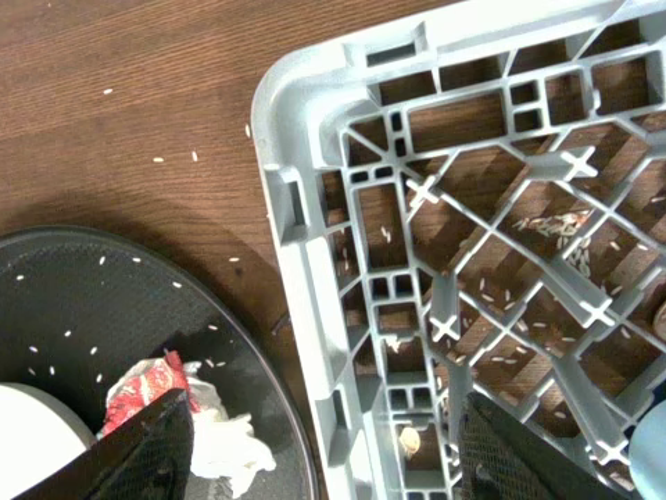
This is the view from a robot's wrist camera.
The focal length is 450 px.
[request] Depth estimate for the spot at (613, 339), please. [meters]
[reply] 0.246 metres.
[request] Camera-to-spot at (129, 431) range in meters?
[reply] 0.072 metres.
[request] Can you tell how far the spot at (218, 442) is from the camera in meters?
[reply] 0.300 metres.
[request] How far does the camera sit from the spot at (7, 322) in meters?
[reply] 0.352 metres.
[request] Depth reading at the spot at (64, 267) in meters?
[reply] 0.327 metres.
[request] Given 0.2 metres, is the spot at (393, 347) nearer the camera than that?
[reply] No.
[request] Distance of the spot at (7, 350) from the lens in meters?
[reply] 0.357 metres.
[request] Please estimate how far the spot at (218, 442) lies from the spot at (393, 347). [meters]
[reply] 0.136 metres.
